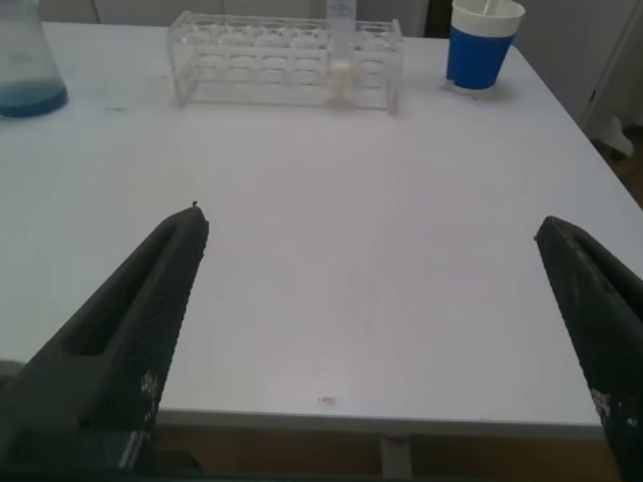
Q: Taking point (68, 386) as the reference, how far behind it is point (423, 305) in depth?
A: 8.5 inches.
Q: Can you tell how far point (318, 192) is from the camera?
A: 14.6 inches.
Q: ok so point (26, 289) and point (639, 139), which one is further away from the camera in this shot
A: Point (639, 139).
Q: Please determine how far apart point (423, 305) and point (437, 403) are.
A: 2.7 inches.
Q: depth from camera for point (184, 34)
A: 17.9 inches.
